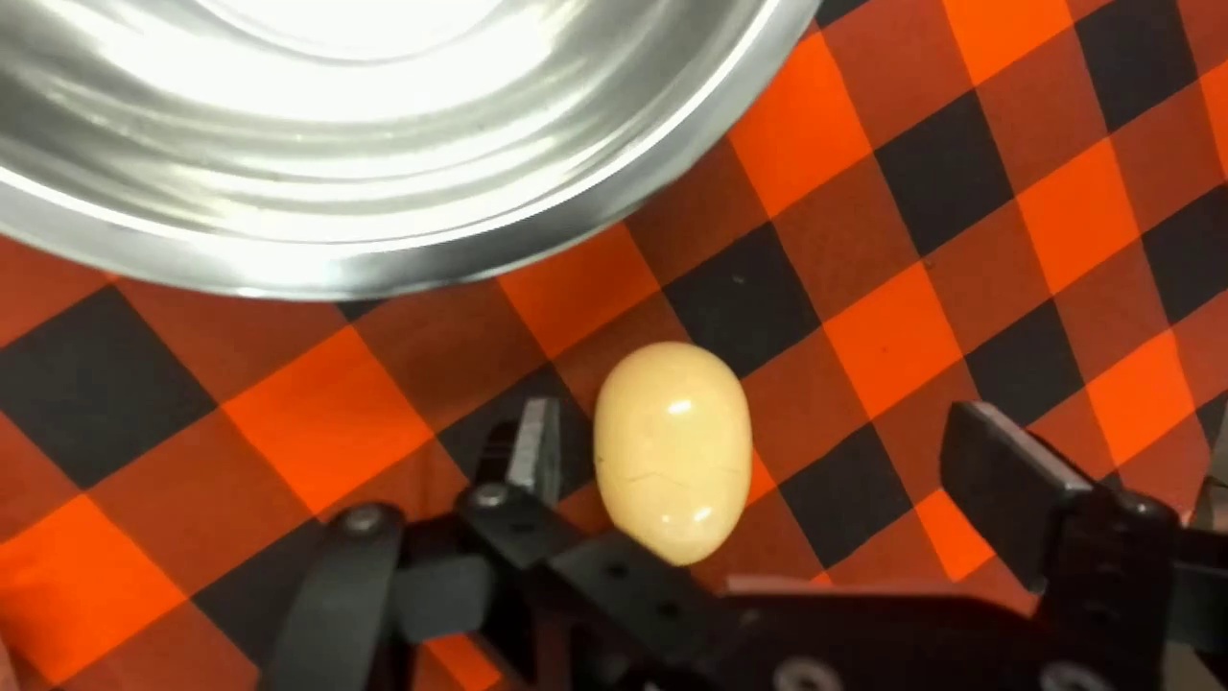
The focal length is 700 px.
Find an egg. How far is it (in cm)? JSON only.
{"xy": [672, 420], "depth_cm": 17.9}
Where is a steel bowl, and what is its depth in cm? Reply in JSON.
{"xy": [313, 107], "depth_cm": 16.3}
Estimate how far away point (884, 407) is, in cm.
24.1
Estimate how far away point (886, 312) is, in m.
0.234
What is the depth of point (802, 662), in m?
0.074
